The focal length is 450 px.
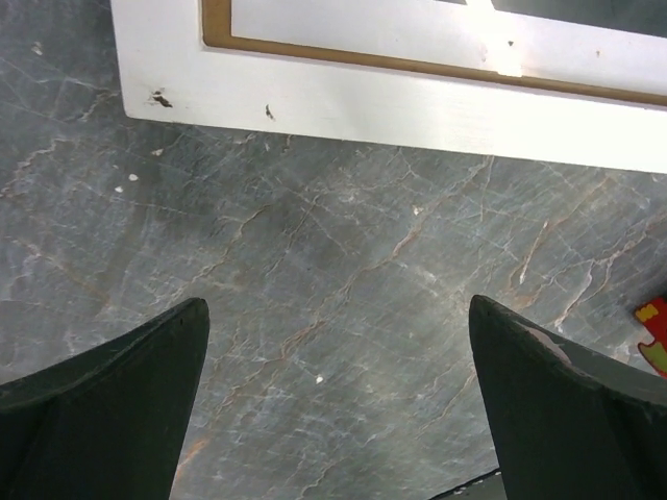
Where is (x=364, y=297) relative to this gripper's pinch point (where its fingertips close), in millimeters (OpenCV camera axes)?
(13, 2, 51)

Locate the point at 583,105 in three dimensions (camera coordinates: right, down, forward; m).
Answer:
(0.077, -0.044, 0.136)

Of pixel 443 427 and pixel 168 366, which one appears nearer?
pixel 168 366

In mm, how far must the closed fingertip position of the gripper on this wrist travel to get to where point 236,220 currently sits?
53

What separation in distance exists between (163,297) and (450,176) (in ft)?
0.42

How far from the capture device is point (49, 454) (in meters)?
0.07

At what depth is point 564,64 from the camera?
137mm

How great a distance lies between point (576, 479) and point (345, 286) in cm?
12.5

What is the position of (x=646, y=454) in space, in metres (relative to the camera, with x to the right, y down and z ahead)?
(0.044, 0.029, 0.061)

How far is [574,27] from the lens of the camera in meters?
0.13

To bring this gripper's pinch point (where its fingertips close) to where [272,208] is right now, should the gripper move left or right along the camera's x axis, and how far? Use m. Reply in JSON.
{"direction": "left", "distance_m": 0.024}

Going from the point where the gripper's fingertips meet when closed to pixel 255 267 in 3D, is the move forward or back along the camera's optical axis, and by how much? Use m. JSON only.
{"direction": "forward", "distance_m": 0.036}

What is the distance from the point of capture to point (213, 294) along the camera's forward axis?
19.2cm

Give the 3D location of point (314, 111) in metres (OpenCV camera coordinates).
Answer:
(-0.006, -0.040, 0.131)

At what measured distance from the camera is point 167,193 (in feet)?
0.53

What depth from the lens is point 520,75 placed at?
0.455ft

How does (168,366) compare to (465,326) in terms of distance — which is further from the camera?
(465,326)

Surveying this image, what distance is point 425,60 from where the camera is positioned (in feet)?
0.44

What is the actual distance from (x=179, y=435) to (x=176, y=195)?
82 millimetres

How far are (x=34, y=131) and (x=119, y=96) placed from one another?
31 millimetres

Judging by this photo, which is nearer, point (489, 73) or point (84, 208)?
point (489, 73)

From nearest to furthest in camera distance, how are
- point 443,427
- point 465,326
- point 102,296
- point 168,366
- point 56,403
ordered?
point 56,403
point 168,366
point 102,296
point 465,326
point 443,427

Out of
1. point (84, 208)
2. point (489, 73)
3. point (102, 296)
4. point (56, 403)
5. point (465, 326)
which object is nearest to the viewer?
point (56, 403)

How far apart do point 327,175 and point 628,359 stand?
20.4 centimetres

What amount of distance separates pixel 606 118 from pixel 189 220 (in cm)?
14.6

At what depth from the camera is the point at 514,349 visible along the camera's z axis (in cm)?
10.8

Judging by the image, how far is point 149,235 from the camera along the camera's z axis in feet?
0.56
